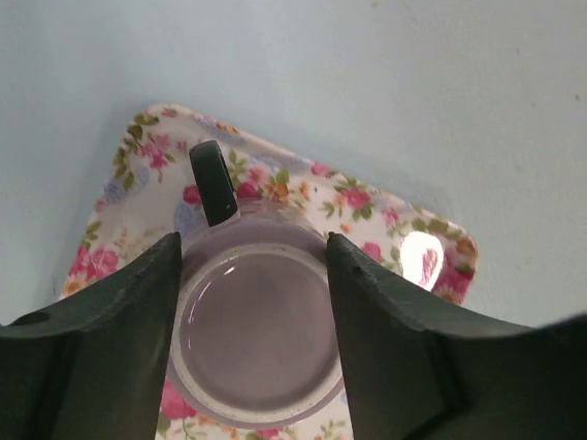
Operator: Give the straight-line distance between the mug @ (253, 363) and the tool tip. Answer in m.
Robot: 0.043
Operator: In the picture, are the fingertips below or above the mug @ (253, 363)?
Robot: above
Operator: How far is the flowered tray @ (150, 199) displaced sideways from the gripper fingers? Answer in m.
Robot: left: 0.061
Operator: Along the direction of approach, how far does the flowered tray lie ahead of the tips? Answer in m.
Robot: 0.064
